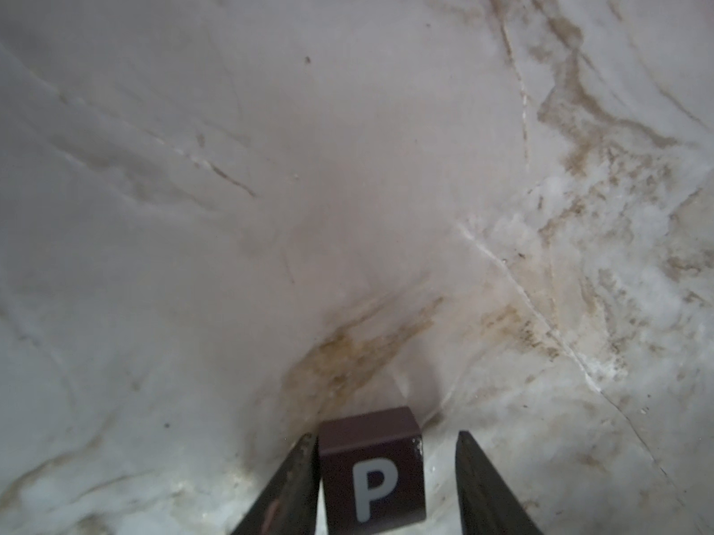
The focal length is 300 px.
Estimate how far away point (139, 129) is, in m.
0.073
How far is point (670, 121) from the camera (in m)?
0.107
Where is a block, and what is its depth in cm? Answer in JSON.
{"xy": [371, 446], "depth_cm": 8.1}
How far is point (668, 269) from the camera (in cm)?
11.6
